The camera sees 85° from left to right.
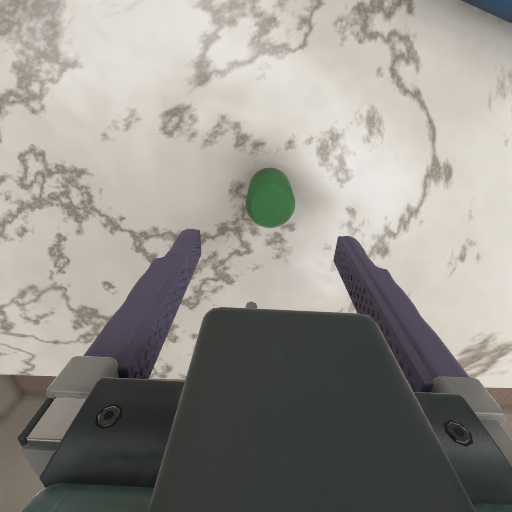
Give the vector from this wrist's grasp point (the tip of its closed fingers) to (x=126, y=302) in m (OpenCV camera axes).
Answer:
(-0.054, 0.023, -0.067)

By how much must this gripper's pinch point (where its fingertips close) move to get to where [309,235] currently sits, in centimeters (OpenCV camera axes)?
(5.4, -1.7, 15.2)

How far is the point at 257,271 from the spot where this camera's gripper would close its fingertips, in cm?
17.9

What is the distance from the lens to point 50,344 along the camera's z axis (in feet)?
1.36

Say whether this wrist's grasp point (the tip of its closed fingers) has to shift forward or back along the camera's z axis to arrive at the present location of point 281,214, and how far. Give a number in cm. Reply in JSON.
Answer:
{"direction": "forward", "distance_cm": 7.8}

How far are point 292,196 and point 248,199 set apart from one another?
0.126 feet

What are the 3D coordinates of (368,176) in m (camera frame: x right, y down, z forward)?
(0.116, -0.082, 0.287)

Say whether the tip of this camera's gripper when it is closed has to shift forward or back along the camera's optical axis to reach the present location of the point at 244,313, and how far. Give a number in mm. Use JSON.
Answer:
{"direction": "back", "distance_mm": 119}

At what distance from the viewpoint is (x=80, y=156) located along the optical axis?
28.5 cm

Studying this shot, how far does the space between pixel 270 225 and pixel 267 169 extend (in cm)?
6.4

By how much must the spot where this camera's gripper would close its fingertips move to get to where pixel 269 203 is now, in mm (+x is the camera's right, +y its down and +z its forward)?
(4, -39, 73)

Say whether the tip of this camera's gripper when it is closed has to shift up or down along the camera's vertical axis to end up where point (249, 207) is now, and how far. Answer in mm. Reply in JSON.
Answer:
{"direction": "up", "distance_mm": 36}

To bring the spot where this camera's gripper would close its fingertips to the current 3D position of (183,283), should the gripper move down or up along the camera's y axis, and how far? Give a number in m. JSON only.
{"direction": "down", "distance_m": 0.019}

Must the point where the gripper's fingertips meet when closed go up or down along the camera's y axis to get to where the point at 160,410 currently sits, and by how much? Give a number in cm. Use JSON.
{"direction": "down", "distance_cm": 3.7}

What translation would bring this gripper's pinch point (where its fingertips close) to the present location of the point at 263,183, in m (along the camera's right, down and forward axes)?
(-0.001, -0.055, 0.069)

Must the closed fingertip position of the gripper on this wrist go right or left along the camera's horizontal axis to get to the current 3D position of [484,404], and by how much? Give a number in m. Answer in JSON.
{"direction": "right", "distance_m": 0.049}

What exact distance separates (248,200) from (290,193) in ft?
0.12

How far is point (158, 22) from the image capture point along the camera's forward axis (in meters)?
0.23

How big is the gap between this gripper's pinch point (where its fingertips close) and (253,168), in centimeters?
14.4

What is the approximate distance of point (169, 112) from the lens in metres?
0.26
